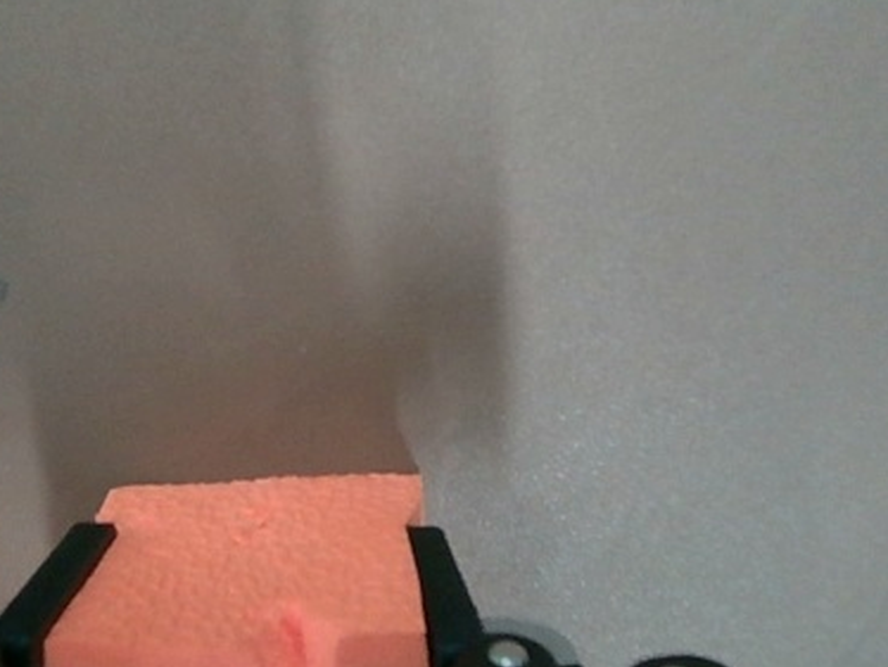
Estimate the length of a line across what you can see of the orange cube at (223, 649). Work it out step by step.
Physical span: about 5.3 cm
Opposite edges: (43, 649), (426, 649)
Span in the image = 426 - 43 = 383 px
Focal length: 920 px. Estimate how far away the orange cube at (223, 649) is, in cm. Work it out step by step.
Distance = focal length * physical span / span in the image = 920 * 5.3 / 383 = 12.7 cm
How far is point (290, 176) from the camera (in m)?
0.168
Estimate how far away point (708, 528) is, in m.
0.173
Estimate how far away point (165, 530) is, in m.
0.157
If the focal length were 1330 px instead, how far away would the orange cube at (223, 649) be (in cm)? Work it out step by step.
Distance = focal length * physical span / span in the image = 1330 * 5.3 / 383 = 18.4 cm
